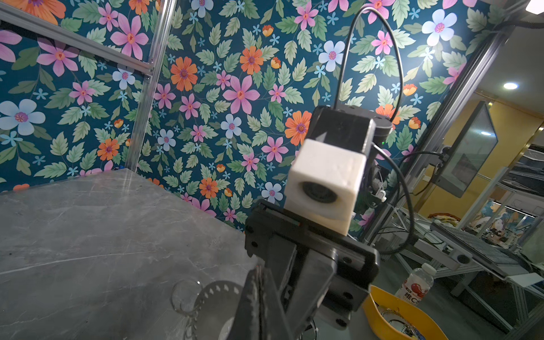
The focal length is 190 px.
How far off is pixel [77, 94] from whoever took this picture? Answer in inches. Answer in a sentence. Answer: It's roughly 22.4 in from the lens.
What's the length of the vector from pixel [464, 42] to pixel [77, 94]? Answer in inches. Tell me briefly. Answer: Around 45.3 in.
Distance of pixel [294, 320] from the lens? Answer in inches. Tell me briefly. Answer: Approximately 2.5 in.
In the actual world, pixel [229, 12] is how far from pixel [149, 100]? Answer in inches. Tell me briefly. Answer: approx 17.7 in
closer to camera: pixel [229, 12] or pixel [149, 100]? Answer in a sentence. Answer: Pretty sure it's pixel [229, 12].
